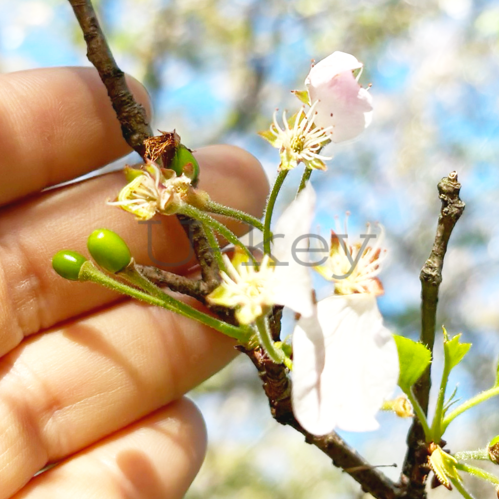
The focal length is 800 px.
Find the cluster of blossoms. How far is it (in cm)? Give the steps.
Pixel: (253, 288)
Endpoints: (274, 114), (349, 429)
Span in pixels = sqrt((349 - 274)**2 + (429 - 114)**2) = 324 px
True span ~ 4.5 cm
Distance from the camera = focal length * true span / span in pixels = 800 * 4.5 / 324 = 11.1 cm
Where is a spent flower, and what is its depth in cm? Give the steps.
Pixel: (272, 270)
Endpoints: (238, 320), (315, 197)
Span in pixels = sqrt((315 - 238)**2 + (320 - 197)**2) = 145 px
True span ~ 1.9 cm
Distance from the camera = focal length * true span / span in pixels = 800 * 1.9 / 145 = 10.5 cm
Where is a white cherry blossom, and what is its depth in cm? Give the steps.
Pixel: (343, 348)
Endpoints: (331, 430), (357, 244)
Span in pixels = sqrt((357 - 331)**2 + (430 - 244)**2) = 188 px
True span ~ 2.5 cm
Distance from the camera = focal length * true span / span in pixels = 800 * 2.5 / 188 = 10.6 cm
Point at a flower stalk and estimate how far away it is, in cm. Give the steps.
Pixel: (162, 303)
Endpoints: (80, 270), (249, 337)
Span in pixels = sqrt((249 - 80)**2 + (337 - 270)**2) = 182 px
True span ~ 2.8 cm
Distance from the camera = focal length * true span / span in pixels = 800 * 2.8 / 182 = 12.3 cm
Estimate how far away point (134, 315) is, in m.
0.173
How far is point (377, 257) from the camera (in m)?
0.123
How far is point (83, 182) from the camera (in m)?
0.173
